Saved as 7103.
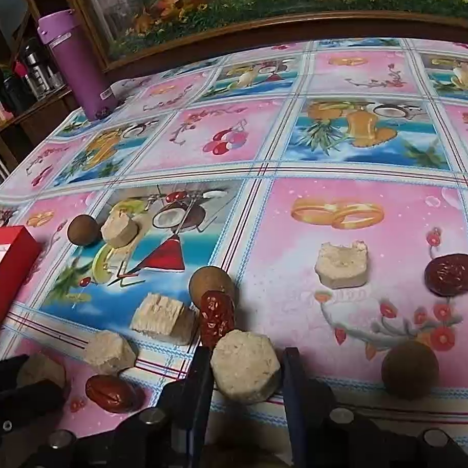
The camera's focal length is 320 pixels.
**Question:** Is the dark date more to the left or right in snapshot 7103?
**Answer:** Right

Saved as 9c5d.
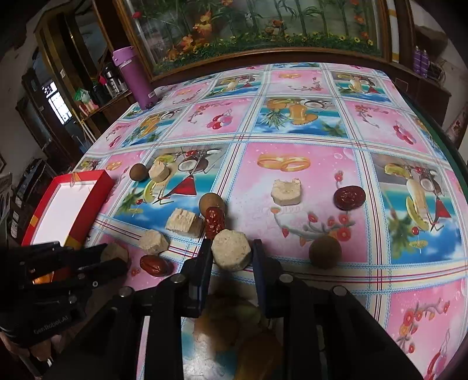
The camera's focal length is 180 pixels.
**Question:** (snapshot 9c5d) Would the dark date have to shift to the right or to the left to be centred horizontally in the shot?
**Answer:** Left

